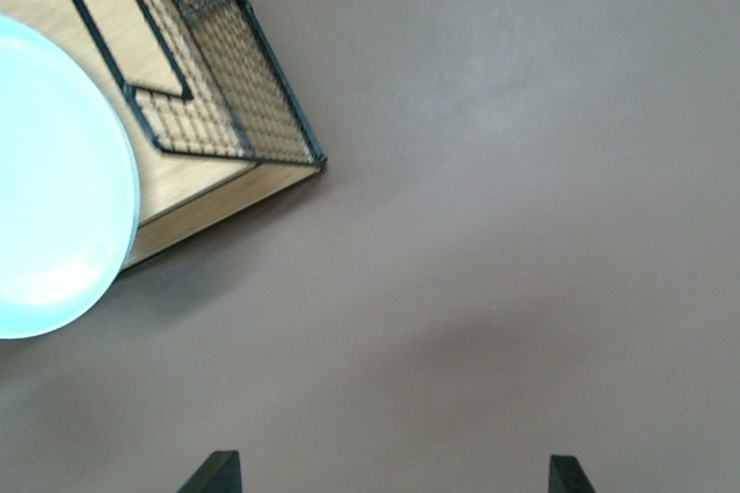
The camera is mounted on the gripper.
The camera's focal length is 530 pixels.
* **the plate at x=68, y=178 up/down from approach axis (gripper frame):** 10 cm up
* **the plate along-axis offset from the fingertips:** 16 cm
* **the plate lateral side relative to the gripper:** left
